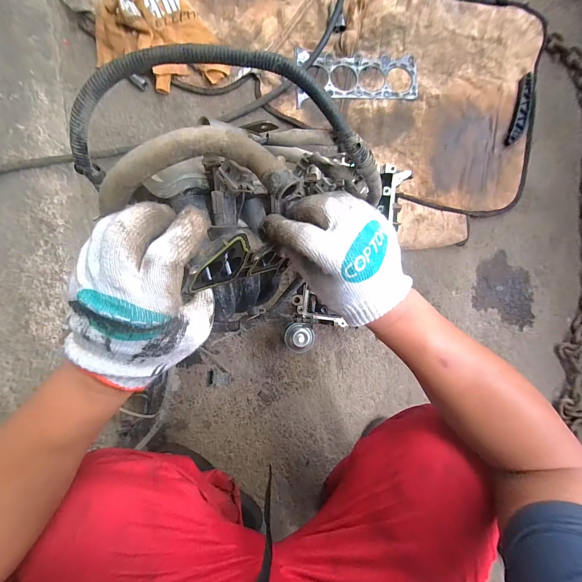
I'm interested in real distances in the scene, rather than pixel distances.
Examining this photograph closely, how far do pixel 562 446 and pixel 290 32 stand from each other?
97.9cm

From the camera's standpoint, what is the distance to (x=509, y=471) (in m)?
0.266

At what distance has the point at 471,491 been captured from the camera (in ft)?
0.938

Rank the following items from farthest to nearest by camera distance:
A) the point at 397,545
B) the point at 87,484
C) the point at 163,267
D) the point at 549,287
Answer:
the point at 549,287 → the point at 397,545 → the point at 87,484 → the point at 163,267

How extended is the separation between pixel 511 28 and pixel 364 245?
1062 millimetres

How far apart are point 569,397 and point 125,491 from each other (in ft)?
3.164

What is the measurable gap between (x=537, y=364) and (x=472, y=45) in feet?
2.936

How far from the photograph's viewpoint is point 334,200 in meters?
0.237

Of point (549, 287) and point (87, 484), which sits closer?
point (87, 484)

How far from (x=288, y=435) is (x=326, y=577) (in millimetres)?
324

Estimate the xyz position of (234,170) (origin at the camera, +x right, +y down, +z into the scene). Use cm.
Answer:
(-4.1, -8.6, 19.9)

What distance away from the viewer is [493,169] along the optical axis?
0.751 metres

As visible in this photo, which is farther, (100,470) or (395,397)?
(395,397)

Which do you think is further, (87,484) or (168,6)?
(168,6)

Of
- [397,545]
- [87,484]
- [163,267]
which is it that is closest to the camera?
[163,267]

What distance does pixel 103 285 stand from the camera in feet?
0.594

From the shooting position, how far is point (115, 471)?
300mm

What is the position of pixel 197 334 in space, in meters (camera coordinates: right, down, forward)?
(-0.079, 0.037, 0.235)

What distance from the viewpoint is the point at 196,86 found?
2.258 feet

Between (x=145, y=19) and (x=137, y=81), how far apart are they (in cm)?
13.9

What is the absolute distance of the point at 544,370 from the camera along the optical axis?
0.708m

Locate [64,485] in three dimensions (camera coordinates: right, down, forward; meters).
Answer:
(-0.202, 0.174, 0.248)

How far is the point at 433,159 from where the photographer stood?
73.5cm
